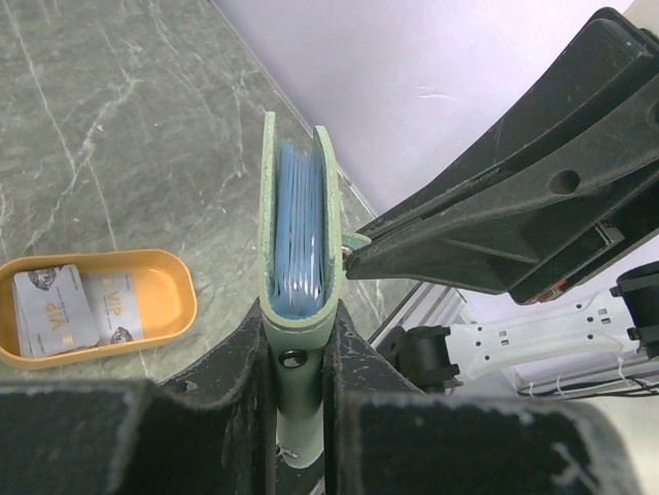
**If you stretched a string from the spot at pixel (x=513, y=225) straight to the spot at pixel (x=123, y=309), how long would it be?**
Estimated: 439 mm.

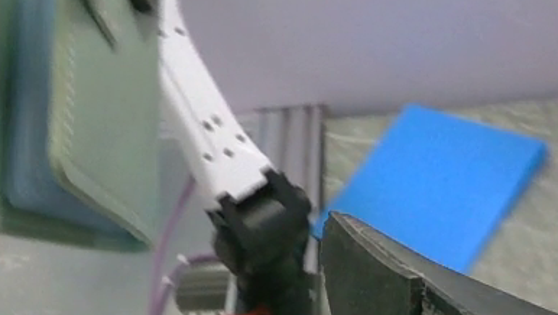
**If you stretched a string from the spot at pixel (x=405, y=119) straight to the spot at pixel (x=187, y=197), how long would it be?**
Estimated: 283 mm.

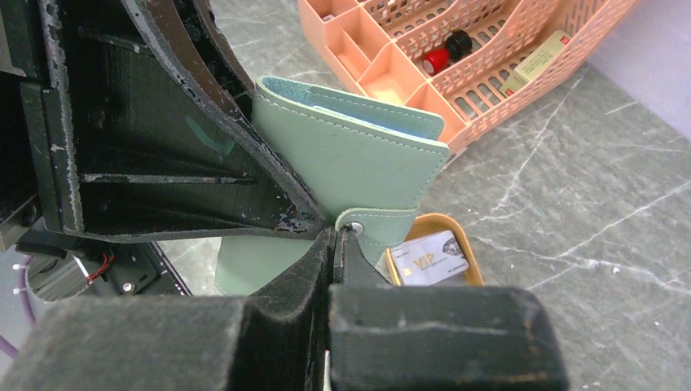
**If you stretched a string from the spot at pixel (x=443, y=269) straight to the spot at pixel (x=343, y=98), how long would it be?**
Estimated: 364 mm.

